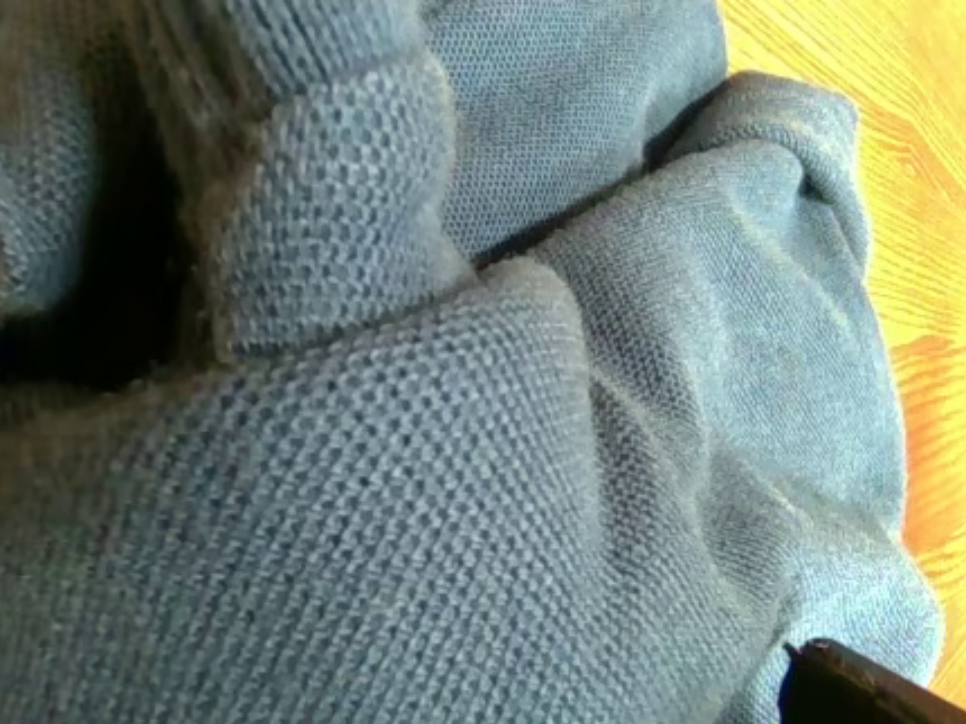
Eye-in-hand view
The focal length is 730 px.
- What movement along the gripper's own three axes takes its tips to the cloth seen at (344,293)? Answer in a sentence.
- The displacement from the fingertips to the cloth seen at (344,293) in the end-effector frame is 8 mm to the left, 53 mm up and 9 mm back.
